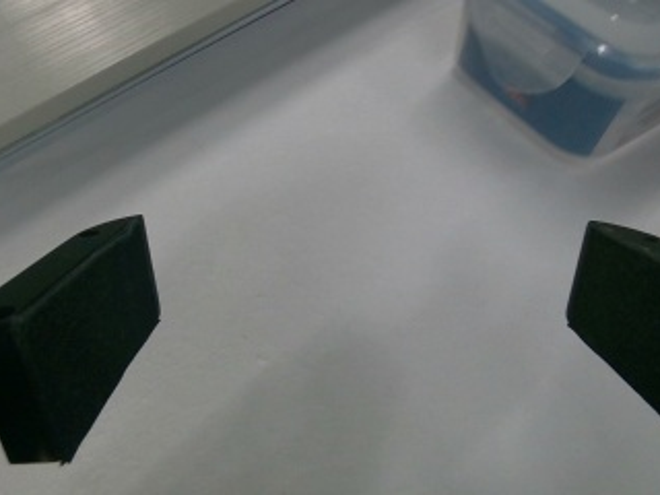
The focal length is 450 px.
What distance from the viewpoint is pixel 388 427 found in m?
0.130

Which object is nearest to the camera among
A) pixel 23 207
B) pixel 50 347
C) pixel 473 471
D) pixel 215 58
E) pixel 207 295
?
pixel 50 347

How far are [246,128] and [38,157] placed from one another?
0.295ft

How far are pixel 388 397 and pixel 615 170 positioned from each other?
129 millimetres

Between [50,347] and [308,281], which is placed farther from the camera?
[308,281]

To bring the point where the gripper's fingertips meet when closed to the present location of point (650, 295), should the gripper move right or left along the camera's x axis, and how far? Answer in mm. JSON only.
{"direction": "right", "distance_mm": 44}

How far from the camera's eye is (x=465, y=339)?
0.143 meters

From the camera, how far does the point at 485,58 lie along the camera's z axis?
185 millimetres

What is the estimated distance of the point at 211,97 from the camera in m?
0.207

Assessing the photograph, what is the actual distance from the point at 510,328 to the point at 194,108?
6.34 inches

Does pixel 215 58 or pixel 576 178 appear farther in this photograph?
pixel 215 58

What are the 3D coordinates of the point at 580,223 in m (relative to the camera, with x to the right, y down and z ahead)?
(0.093, -0.009, 0.164)

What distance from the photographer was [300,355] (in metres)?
0.143

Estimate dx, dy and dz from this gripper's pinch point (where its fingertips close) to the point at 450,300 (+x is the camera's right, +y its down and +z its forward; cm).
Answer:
(3.0, 1.6, 3.9)

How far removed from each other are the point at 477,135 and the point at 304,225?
85mm

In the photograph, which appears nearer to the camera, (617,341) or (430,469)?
(617,341)

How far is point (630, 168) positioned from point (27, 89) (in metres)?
0.254

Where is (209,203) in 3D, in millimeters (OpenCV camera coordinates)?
(-47, -17, 175)

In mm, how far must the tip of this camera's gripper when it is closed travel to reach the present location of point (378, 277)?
46

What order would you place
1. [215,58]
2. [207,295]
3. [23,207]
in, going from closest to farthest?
[207,295]
[23,207]
[215,58]

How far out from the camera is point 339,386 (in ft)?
0.449

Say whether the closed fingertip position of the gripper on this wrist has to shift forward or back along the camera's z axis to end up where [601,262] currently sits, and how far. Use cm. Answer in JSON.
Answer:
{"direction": "back", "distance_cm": 2.6}

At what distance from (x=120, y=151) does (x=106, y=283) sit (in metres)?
0.134

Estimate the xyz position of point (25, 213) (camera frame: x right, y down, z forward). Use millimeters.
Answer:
(-120, -13, 176)

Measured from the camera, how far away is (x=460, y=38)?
19.9cm

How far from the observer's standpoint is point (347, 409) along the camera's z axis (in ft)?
0.437

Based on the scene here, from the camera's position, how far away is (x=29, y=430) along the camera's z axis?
63mm
